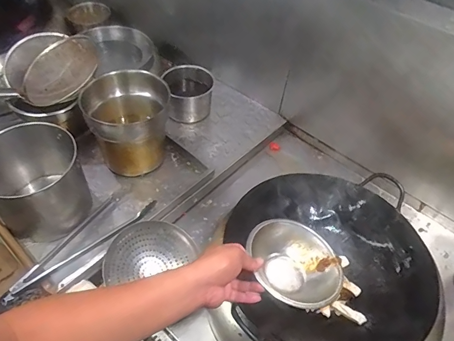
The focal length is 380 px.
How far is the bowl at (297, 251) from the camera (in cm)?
68.0
